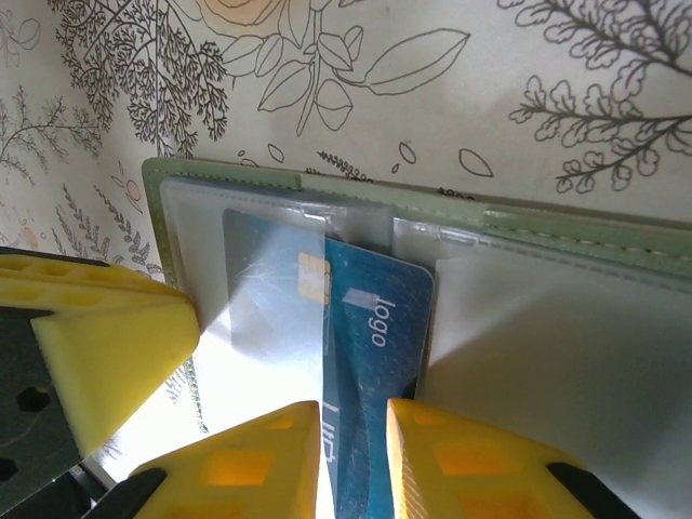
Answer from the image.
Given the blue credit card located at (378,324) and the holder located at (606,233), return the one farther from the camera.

The blue credit card

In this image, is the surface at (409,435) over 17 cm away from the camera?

Nope

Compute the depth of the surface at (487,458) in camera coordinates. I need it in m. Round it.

0.07 m

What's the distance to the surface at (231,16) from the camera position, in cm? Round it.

9 cm

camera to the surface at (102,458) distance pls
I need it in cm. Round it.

31 cm

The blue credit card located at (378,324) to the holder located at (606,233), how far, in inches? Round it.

2 in

